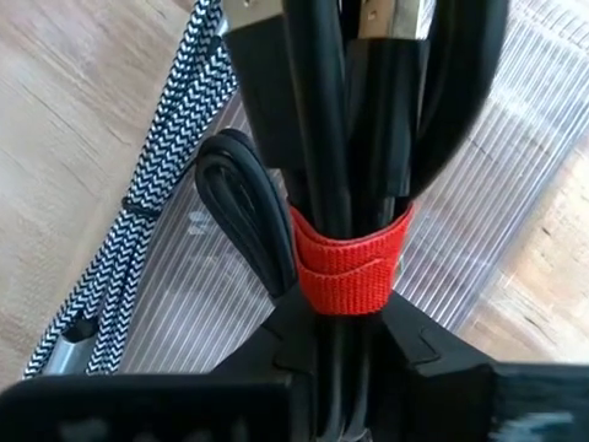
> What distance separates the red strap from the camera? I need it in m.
0.070 metres
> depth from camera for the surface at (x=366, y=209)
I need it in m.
0.069 metres
